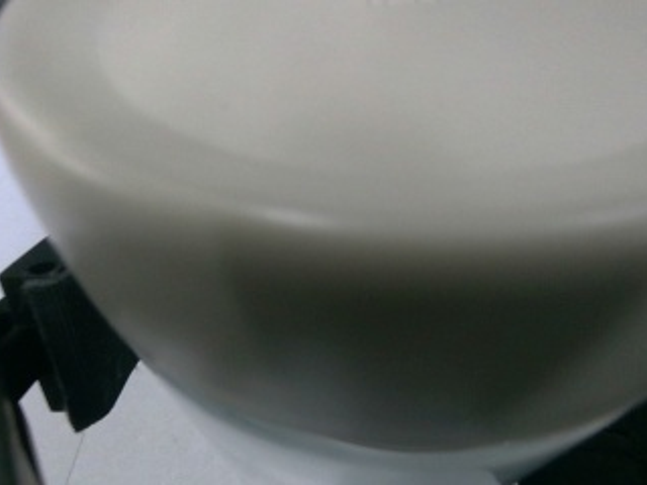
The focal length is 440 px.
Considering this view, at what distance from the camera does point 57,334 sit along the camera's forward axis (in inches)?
2.81

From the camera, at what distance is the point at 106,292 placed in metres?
0.079

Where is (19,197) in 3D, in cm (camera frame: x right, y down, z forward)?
(-19.9, -3.0, 29.1)

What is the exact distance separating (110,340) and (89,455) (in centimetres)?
16.0

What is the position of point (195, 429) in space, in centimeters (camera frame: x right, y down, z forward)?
(-6.0, 8.8, 20.7)

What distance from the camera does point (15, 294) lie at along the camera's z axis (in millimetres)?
72

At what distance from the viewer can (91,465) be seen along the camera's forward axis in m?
0.197

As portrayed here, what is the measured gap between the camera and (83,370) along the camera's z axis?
0.247 ft

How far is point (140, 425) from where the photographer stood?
0.683 feet

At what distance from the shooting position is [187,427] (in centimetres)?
20.7

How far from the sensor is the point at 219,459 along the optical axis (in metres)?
0.198

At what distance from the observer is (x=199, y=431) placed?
0.206 metres

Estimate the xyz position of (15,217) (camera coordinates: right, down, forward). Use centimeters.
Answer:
(-19.4, -1.6, 28.0)
